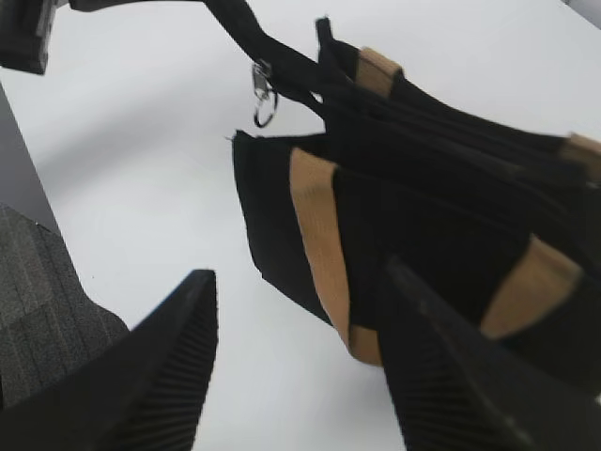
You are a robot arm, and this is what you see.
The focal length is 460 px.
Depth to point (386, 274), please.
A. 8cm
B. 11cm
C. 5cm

B. 11cm

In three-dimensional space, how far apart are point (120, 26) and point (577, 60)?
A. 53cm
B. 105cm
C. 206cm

A. 53cm

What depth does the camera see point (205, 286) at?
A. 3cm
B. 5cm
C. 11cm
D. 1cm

C. 11cm

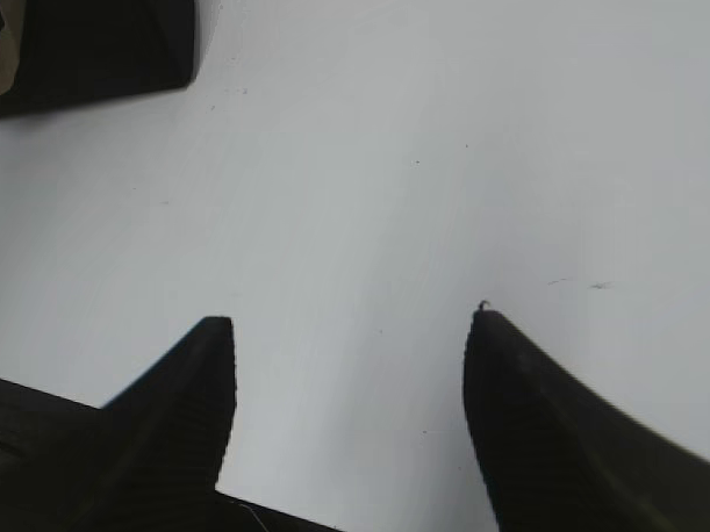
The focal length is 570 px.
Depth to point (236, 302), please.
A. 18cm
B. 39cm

B. 39cm

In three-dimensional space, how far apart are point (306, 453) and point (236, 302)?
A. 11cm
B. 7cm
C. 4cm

A. 11cm

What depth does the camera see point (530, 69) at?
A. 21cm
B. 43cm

B. 43cm

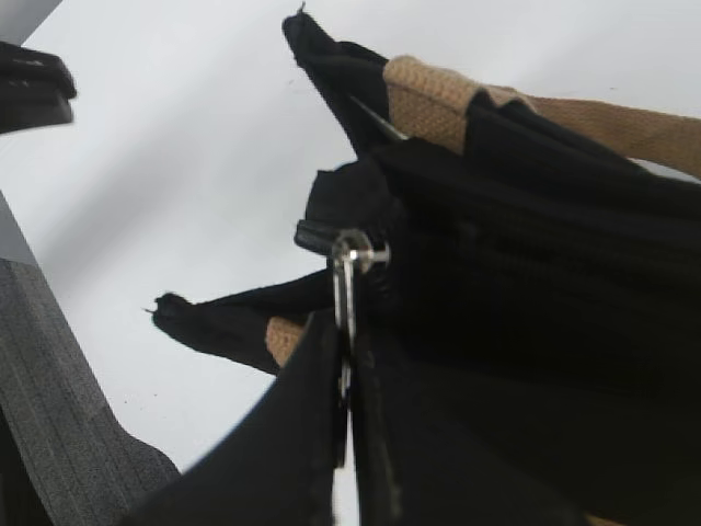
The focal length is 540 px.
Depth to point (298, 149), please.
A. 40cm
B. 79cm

A. 40cm

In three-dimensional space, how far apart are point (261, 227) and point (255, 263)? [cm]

3cm.

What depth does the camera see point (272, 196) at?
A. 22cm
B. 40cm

B. 40cm

